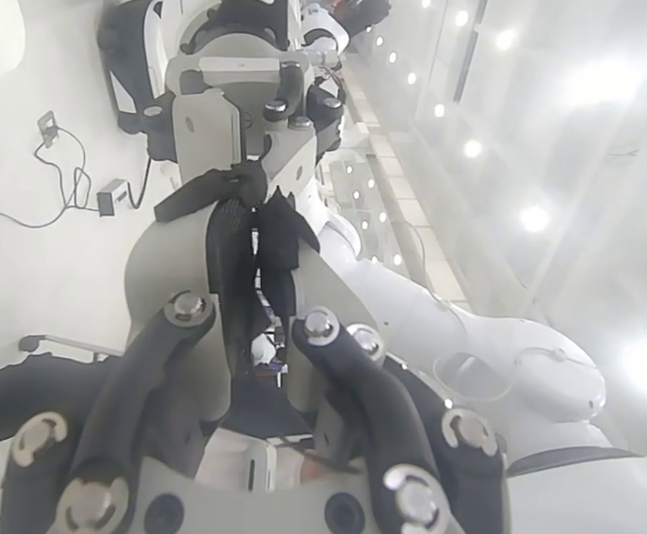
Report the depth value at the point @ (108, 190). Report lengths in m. 2.05 meters
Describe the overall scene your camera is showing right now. I'm looking past the grey and black linkages of a gripper, with black material wrapped around or attached to its fingers. Other robotic equipment is in view, including what looks like a white robot arm on the right. The surroundings are pale and brightly lit, with many round lights showing at the upper right.
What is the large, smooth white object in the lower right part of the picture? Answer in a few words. Apparently part of a white robot arm
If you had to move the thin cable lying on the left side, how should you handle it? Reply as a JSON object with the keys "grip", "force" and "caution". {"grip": "pinch the cable lightly between the fingertips", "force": "low", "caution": "move it slowly and avoid pulling on whatever it is connected to"}
